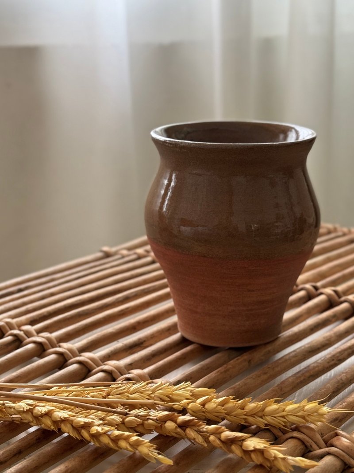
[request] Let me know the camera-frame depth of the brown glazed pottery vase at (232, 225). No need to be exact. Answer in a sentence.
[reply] The brown glazed pottery vase at (232, 225) lies at roughly 49 centimetres from the camera.
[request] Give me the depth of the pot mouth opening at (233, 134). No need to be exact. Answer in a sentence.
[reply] In this image, the depth of the pot mouth opening at (233, 134) is roughly 57 centimetres.
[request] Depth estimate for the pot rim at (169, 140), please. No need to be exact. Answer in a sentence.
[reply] As far as I can tell, the pot rim at (169, 140) is 50 centimetres from the camera.
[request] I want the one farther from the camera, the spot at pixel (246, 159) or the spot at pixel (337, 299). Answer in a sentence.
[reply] Between the spot at pixel (337, 299) and the spot at pixel (246, 159), the one that lies farther from the camera is the spot at pixel (337, 299).
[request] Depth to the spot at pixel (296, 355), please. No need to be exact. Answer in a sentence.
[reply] In this image, the depth of the spot at pixel (296, 355) is roughly 52 centimetres.
